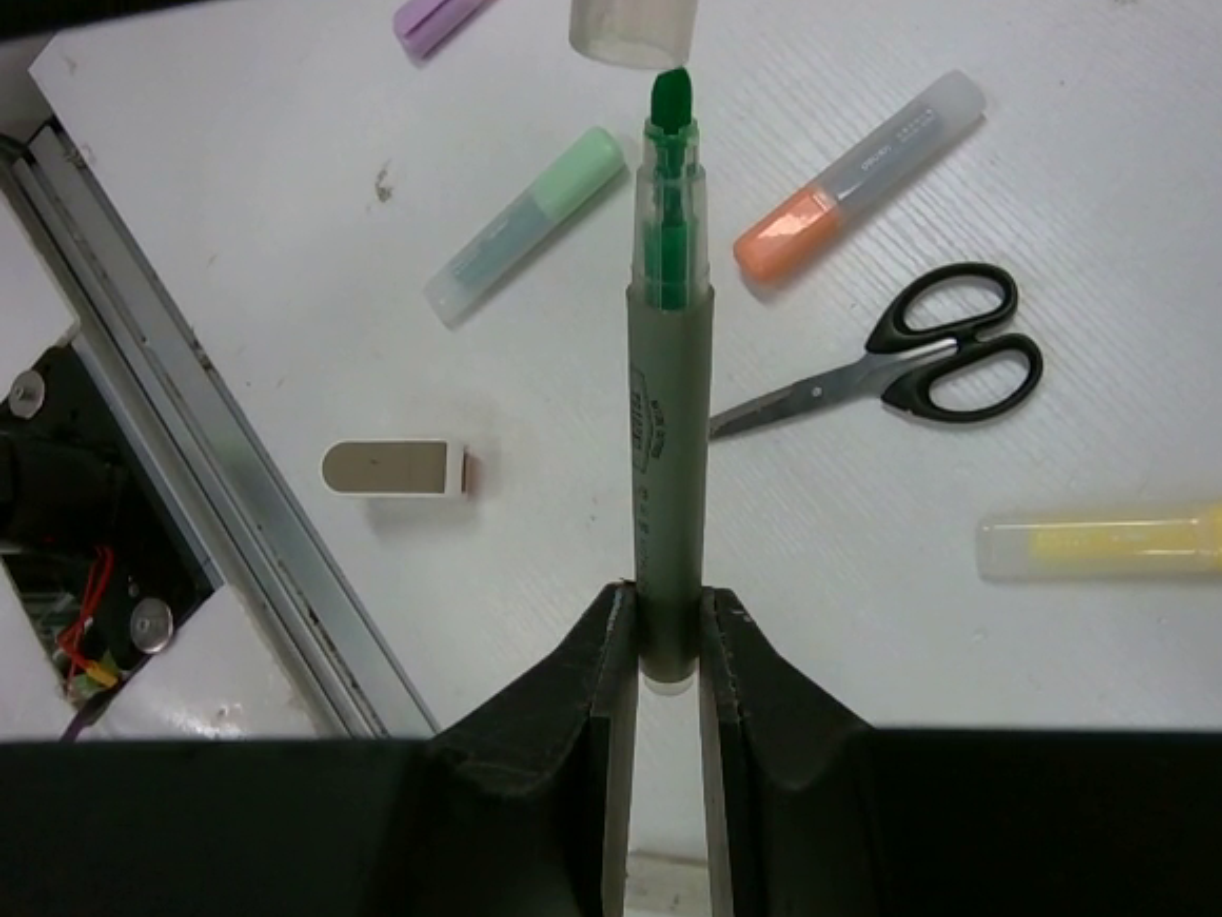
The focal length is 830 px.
Input: The pen @ (671, 285) width?
Output: around 0.4 in
Input: Work out how far the pen @ (671, 285) is from the camera's viewpoint.
Output: around 3.9 in
